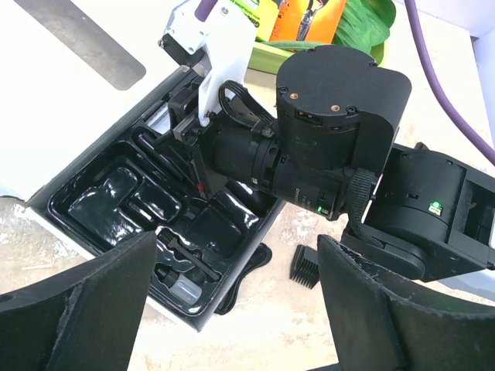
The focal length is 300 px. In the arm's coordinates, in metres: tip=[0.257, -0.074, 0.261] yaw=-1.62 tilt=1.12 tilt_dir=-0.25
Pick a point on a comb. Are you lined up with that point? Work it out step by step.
Comb: pixel (305, 272)
Spot straight below the gripper: (173, 251)
Gap right in the image ≈ 0.195 m
Gap up in the image ≈ -0.025 m
Image right, in the arm's axes = (cos(yaw), sin(yaw)) = (cos(-1.62), sin(-1.62)) = (-0.049, -0.999)
Image up, in the arm's axes = (-sin(yaw), cos(yaw)) = (0.999, -0.049)
Move = gap right · image right + gap up · image up = 0.195 · (-0.049, -0.999) + (-0.025) · (0.999, -0.049) = (-0.035, -0.194) m
Goal = tip + move = (0.257, -0.074) + (-0.035, -0.194) = (0.222, -0.268) m
Length of the move = √((-0.035)² + (-0.194)²) = 0.197 m
Lined up (within 0.02 m)? 0.197 ≥ 0.02, so no
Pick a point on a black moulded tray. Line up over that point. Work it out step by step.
Black moulded tray: pixel (116, 193)
Spot straight below the gripper: (173, 251)
Gap right in the image ≈ -0.063 m
Gap up in the image ≈ 0.067 m
Image right, in the arm's axes = (cos(yaw), sin(yaw)) = (cos(-1.62), sin(-1.62)) = (-0.049, -0.999)
Image up, in the arm's axes = (-sin(yaw), cos(yaw)) = (0.999, -0.049)
Move = gap right · image right + gap up · image up = -0.063 · (-0.049, -0.999) + 0.067 · (0.999, -0.049) = (0.070, 0.060) m
Goal = tip + move = (0.257, -0.074) + (0.070, 0.060) = (0.327, -0.014) m
Length of the move = √(0.070² + 0.060²) = 0.092 m
Lined up already (within 0.02 m)? 0.092 ≥ 0.02, so no
